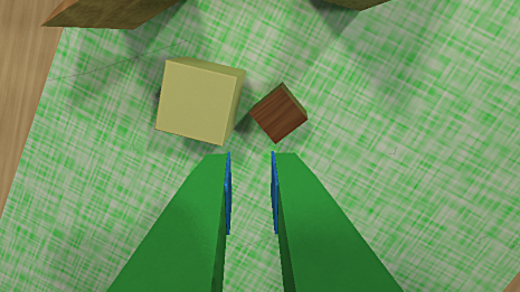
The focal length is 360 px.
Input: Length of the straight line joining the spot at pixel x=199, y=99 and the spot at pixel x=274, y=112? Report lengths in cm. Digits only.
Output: 4
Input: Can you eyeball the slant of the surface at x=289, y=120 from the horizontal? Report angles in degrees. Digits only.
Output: 0
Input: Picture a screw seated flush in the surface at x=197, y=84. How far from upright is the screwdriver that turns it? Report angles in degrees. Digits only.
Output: 0
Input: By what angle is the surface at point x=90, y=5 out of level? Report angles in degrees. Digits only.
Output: 90
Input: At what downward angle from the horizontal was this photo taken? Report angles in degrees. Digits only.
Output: 72
